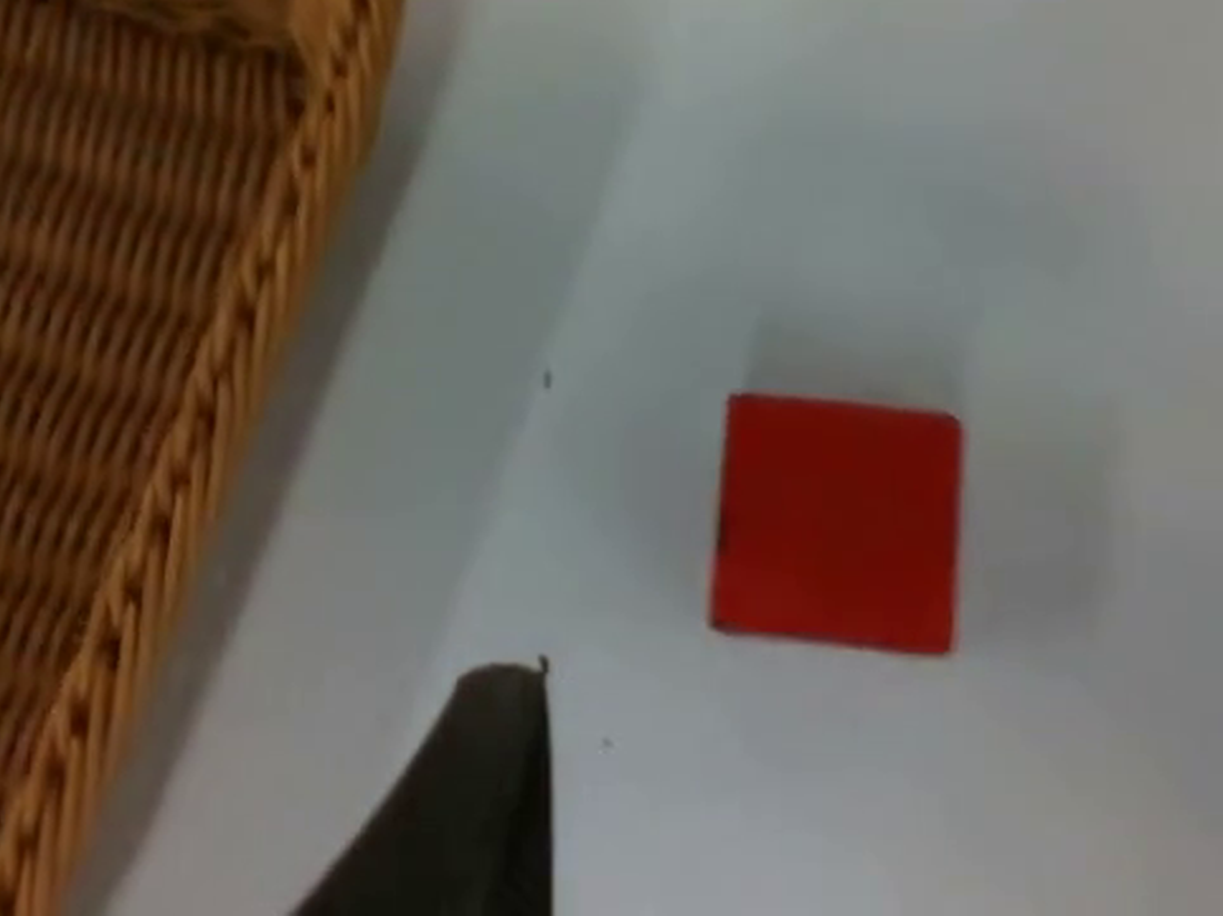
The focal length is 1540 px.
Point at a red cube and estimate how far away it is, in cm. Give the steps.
Location: (841, 521)
Endpoints: (829, 644), (852, 401)
Span in the image = √((852 - 829)² + (644 - 401)²) = 244 px
Actual span ≈ 4.9 cm
Distance from the camera = focal length · actual span / span in the image = 1540 · 4.9 / 244 = 30.9 cm
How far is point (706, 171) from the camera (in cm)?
38.5
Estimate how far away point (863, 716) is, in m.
0.351
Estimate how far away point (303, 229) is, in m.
0.324
